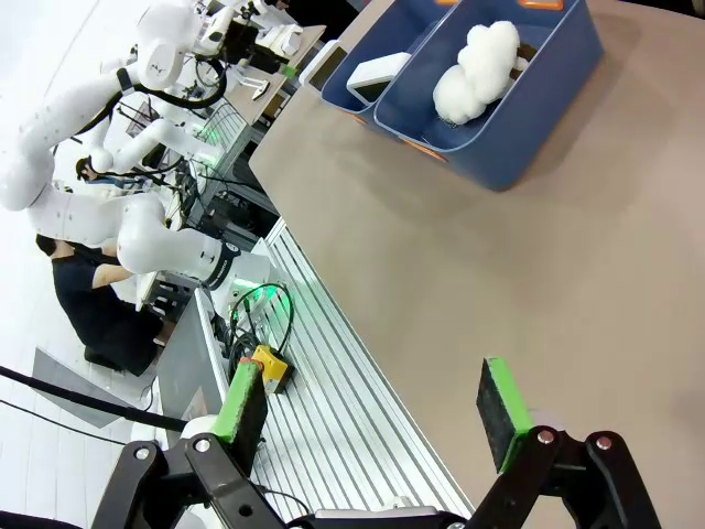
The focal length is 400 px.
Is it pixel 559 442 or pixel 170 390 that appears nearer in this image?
pixel 559 442

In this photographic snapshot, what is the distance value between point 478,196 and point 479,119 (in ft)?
0.393

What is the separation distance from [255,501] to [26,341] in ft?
7.429

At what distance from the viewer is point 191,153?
1.922m

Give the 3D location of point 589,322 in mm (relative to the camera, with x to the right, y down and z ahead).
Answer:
(204, 43, 303)

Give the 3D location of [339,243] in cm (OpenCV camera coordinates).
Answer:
(-2.1, -4.5, 60.9)

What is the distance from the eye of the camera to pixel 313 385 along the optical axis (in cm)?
76.1

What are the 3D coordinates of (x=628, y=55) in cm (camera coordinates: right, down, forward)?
(32.3, -25.5, 34.1)

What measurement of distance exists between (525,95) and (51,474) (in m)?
1.927

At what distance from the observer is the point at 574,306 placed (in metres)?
0.318

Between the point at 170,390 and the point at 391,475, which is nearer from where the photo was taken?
the point at 391,475

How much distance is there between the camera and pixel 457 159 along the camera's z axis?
37.8 cm

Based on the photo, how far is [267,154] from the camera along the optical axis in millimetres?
981

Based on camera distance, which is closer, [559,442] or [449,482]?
[559,442]

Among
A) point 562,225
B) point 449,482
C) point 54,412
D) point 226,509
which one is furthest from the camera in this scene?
point 54,412

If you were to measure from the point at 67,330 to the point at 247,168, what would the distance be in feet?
4.604

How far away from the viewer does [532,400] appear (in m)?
0.315

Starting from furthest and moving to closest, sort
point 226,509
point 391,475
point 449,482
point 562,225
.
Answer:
point 391,475
point 449,482
point 562,225
point 226,509

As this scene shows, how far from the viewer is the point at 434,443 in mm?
369

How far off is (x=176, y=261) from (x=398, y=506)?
2.274 feet

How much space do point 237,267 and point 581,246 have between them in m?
0.813

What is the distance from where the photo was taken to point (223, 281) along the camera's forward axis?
0.967 m

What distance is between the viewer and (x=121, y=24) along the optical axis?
7.139 ft
